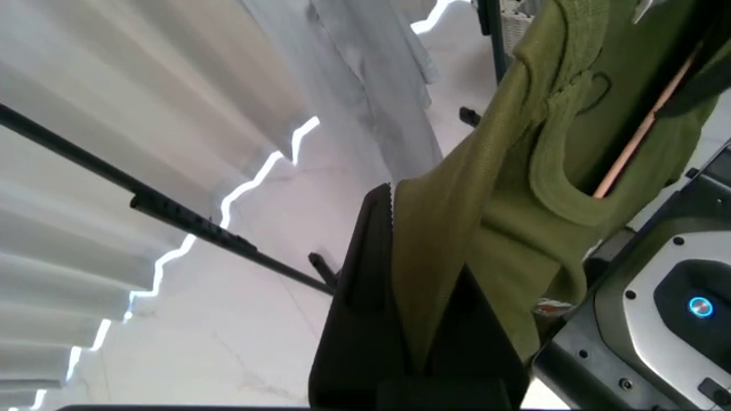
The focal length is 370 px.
[request] What distance separates the surface at (97, 376) from the camera?
[reply] 142.1 cm
[request] What's farther from the viewpoint: the surface at (239, 323) or the surface at (202, 26)?
[reply] the surface at (239, 323)
[request] Would you say the surface at (658, 330) sits under 10 cm away from the camera?
[reply] no
[request] How far away does the surface at (316, 285) sit from the point where this was shot?
[reply] 100.1 cm
[request] how far away is the surface at (62, 65) from the camera in this shot
[reply] 96.5 cm
